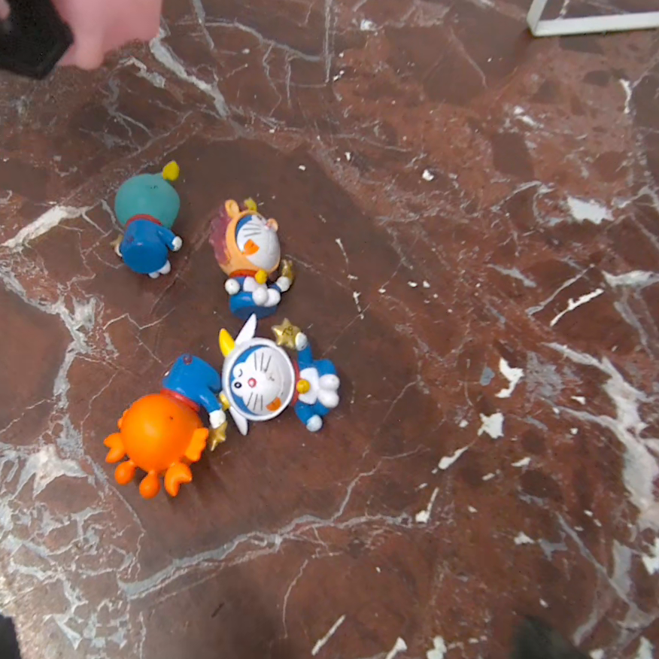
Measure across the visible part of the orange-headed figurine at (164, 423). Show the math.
True size ≈ 3.0 cm
Edge pixels: (135, 402), (202, 452)
Size in pixels = √((202 - 135)² + (452 - 402)²) = 84 px
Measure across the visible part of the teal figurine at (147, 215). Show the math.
True size ≈ 4.4 cm
Edge pixels: (145, 173), (150, 276)
Size in pixels = √((150 - 145)² + (276 - 173)²) = 103 px
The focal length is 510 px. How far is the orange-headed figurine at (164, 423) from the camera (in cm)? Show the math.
Distance from the camera = focal length × true size / size in pixels = 510 × 3.0 / 84 = 18.2 cm
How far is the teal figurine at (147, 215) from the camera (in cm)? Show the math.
Distance from the camera = focal length × true size / size in pixels = 510 × 4.4 / 103 = 21.8 cm
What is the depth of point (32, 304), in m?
0.234
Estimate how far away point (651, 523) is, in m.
0.185
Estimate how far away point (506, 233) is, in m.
0.246
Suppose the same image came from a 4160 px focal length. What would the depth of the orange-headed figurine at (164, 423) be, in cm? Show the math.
Distance from the camera = focal length × true size / size in pixels = 4160 × 3.0 / 84 = 148.6 cm
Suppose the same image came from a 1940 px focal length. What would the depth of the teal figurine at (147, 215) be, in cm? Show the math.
Distance from the camera = focal length × true size / size in pixels = 1940 × 4.4 / 103 = 82.9 cm
